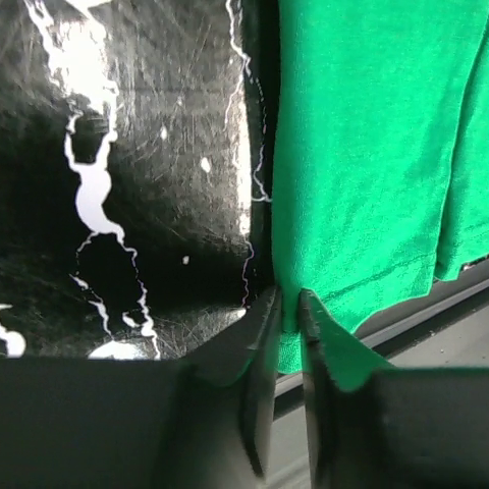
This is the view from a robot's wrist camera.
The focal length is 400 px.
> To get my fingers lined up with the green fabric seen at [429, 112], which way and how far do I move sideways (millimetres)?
57 millimetres right.
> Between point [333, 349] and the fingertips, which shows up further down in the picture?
Point [333, 349].
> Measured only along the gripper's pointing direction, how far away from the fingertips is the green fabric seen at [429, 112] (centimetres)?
6.3 centimetres.
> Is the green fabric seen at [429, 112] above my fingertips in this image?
Yes.
